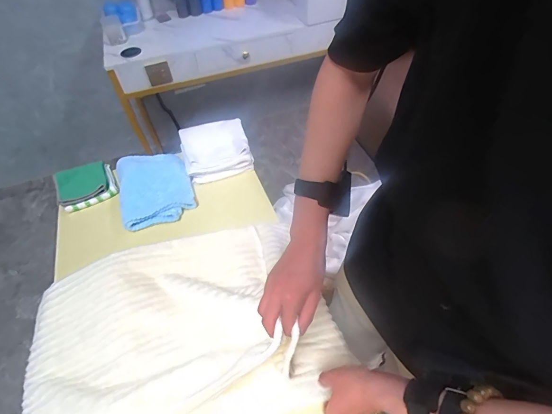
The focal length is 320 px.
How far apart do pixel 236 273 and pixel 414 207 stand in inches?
14.46

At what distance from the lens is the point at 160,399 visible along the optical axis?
458 mm

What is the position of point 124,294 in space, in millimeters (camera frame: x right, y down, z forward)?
(-278, 160, 584)

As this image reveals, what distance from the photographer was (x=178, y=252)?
2.190 ft

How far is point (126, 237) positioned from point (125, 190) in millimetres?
142

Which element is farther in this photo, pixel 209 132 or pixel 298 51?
pixel 298 51

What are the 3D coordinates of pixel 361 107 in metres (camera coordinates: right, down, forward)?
(0.111, -0.131, 0.425)

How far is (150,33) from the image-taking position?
1279 millimetres

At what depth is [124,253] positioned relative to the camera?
63.6 cm

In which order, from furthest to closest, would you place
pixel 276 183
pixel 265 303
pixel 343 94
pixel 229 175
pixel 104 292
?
pixel 276 183
pixel 229 175
pixel 104 292
pixel 265 303
pixel 343 94

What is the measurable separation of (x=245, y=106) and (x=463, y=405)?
170.1 centimetres

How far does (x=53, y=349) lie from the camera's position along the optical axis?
1.839 feet

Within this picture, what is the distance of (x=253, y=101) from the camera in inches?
71.34

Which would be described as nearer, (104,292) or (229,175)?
(104,292)

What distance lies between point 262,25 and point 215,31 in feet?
0.643

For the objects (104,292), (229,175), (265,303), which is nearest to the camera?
(265,303)

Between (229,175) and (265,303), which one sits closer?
(265,303)

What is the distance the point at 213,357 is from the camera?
49.6 cm

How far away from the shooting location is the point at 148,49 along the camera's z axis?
4.044 feet

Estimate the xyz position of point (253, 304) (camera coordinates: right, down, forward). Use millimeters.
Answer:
(-37, 158, 527)

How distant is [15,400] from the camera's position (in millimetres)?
1219

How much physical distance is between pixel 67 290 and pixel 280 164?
1416mm

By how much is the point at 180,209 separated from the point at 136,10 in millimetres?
1023
